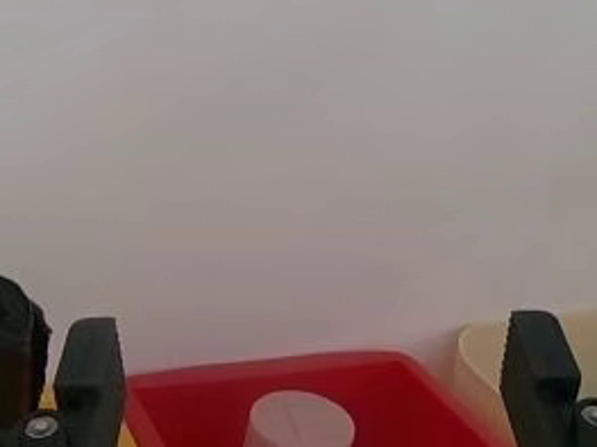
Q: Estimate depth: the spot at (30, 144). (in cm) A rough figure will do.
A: roughly 39 cm
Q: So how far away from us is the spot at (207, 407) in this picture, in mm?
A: roughly 462 mm
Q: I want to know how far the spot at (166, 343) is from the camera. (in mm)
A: roughly 458 mm
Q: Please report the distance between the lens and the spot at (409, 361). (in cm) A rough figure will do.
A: roughly 53 cm
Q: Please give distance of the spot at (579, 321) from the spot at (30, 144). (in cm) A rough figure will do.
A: roughly 40 cm
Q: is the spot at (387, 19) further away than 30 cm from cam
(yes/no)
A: yes
